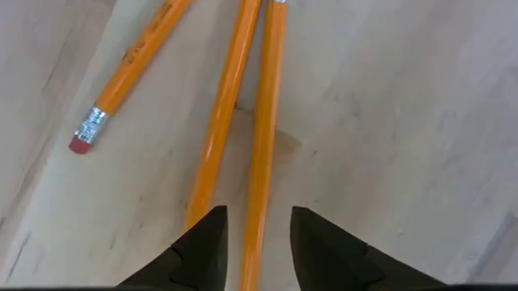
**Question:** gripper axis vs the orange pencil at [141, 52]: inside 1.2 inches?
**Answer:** no

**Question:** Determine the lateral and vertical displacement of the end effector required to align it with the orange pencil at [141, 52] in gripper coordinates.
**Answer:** 2 inches to the left and 2 inches up

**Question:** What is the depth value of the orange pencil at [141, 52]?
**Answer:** 5 inches

